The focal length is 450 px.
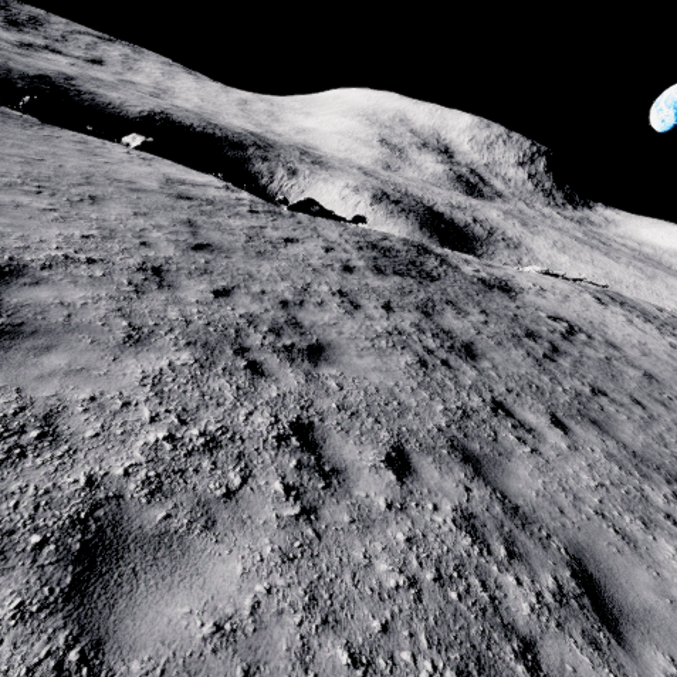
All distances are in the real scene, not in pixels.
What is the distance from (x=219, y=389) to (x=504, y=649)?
3.20 metres

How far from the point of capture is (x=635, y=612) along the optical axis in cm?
398

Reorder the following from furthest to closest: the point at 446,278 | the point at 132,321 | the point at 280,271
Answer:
the point at 446,278 > the point at 280,271 > the point at 132,321

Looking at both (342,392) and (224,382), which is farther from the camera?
(342,392)

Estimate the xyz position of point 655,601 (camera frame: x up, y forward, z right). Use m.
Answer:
(-2.37, 4.26, 2.83)

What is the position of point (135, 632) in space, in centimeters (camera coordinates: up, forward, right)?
(-146, 215, -101)

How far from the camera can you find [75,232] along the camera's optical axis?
725cm

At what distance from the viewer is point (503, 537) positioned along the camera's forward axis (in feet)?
13.8

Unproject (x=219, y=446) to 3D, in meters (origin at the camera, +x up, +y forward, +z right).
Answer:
(-0.91, 3.75, -1.02)

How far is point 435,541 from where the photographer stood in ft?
12.3

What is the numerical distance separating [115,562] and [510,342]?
10259 millimetres

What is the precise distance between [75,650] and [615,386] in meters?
11.7

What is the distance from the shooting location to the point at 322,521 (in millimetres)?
3416

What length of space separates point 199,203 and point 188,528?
11.7m

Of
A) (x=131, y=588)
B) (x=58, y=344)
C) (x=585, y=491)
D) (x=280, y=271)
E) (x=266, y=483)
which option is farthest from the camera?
(x=280, y=271)

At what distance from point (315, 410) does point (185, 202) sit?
31.7 ft

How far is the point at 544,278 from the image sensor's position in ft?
88.7

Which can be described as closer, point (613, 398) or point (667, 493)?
point (667, 493)

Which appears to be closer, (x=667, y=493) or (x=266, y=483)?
(x=266, y=483)

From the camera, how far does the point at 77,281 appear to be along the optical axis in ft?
18.3

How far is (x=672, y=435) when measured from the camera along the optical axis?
9.25 m

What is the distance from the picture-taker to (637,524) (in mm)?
5563

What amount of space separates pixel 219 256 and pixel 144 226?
165cm
